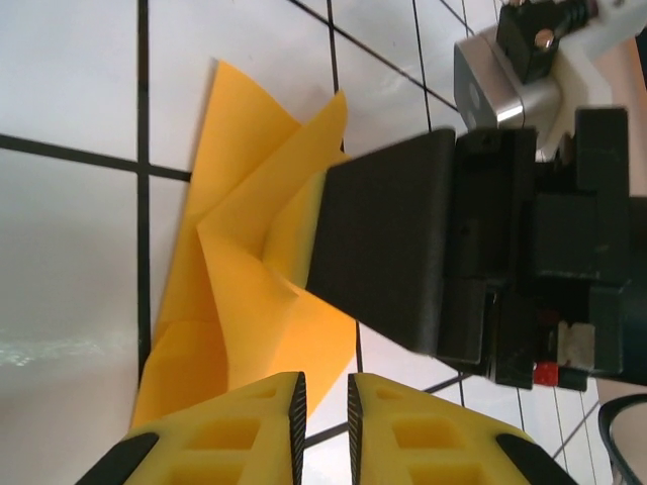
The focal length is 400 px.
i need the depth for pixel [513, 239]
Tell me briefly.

In this image, the depth of pixel [513, 239] is roughly 97 mm.

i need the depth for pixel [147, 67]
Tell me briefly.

In this image, the depth of pixel [147, 67] is roughly 132 mm.

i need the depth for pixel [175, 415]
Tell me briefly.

In this image, the depth of pixel [175, 415] is roughly 70 mm.

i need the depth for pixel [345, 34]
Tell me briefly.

In this image, the depth of pixel [345, 34] is roughly 221 mm.

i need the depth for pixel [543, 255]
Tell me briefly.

In this image, the depth of pixel [543, 255] is roughly 86 mm.

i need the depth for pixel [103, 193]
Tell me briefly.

In this image, the depth of pixel [103, 193] is roughly 116 mm.

